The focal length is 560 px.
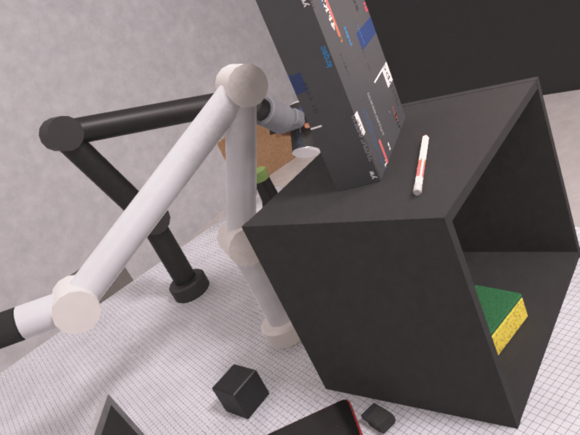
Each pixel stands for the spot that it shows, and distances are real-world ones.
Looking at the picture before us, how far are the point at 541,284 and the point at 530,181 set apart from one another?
0.140 meters

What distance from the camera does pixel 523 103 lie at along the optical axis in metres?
0.650

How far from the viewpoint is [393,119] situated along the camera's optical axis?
2.318 feet

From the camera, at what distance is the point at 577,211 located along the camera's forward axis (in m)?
2.142

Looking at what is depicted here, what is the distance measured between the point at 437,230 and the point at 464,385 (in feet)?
0.668

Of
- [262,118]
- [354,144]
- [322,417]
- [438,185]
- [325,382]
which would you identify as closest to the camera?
[438,185]

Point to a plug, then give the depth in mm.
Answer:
(378, 418), 666 mm

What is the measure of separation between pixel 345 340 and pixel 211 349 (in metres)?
0.367

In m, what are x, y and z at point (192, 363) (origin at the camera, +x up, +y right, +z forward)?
(-0.250, -0.167, 0.962)

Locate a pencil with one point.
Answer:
(420, 167)

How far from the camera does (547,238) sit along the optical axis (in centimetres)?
80.0

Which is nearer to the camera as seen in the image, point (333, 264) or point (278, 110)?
point (333, 264)

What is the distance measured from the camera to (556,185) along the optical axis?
747 mm

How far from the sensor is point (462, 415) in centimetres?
63.5

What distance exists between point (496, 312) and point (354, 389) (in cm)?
20.6

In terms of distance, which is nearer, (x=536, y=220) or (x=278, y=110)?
(x=536, y=220)

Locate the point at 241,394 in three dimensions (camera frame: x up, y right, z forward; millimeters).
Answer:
(-244, -66, 772)

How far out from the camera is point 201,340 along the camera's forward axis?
3.331ft

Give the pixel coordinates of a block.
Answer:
[241, 391]

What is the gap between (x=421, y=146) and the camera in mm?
634
